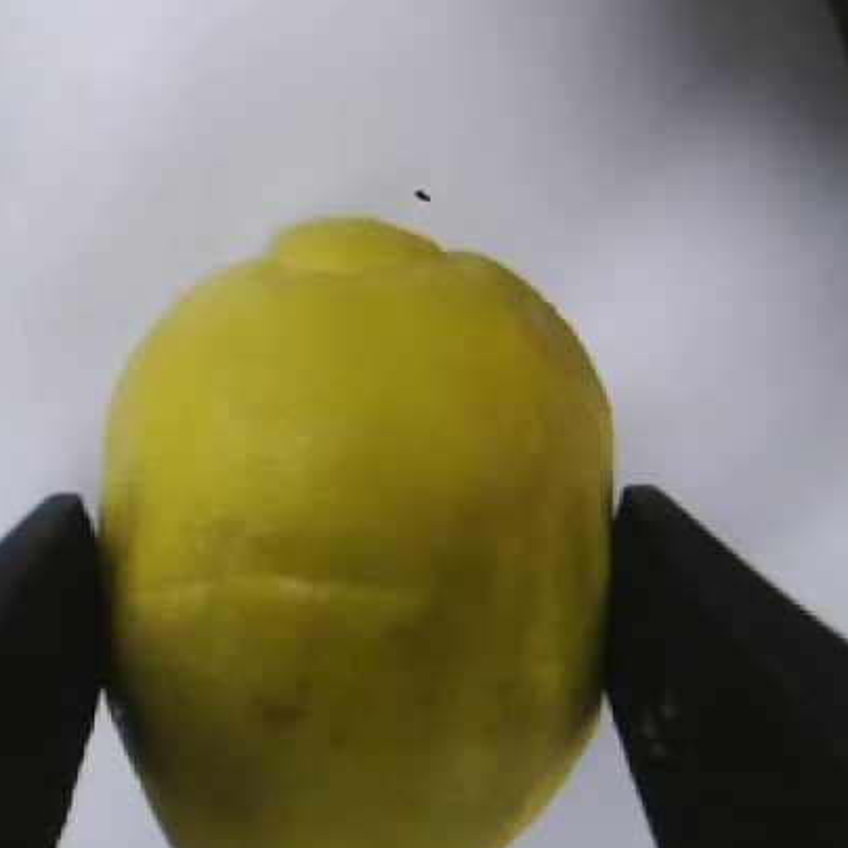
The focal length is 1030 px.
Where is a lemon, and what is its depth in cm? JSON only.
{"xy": [355, 502], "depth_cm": 9.5}
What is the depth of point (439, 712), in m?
0.099
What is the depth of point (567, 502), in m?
0.105
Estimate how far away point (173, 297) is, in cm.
18.0
